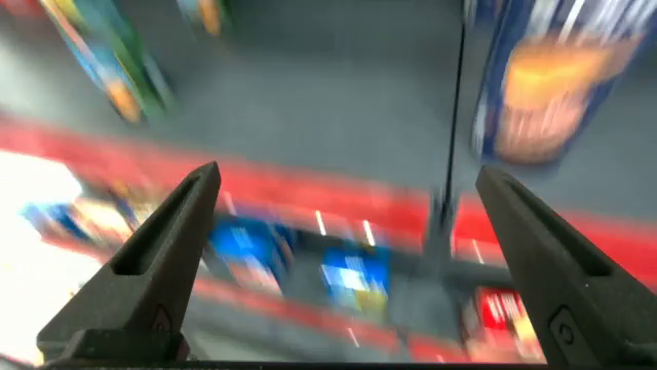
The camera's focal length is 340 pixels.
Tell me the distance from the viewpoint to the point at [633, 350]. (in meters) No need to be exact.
0.06 m
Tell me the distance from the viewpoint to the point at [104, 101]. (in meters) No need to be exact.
0.37 m
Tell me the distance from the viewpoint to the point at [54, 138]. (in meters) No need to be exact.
0.34 m
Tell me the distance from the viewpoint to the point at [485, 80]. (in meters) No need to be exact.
0.22 m
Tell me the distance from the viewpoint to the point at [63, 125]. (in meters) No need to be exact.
0.35 m
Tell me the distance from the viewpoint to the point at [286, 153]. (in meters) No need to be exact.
0.29 m
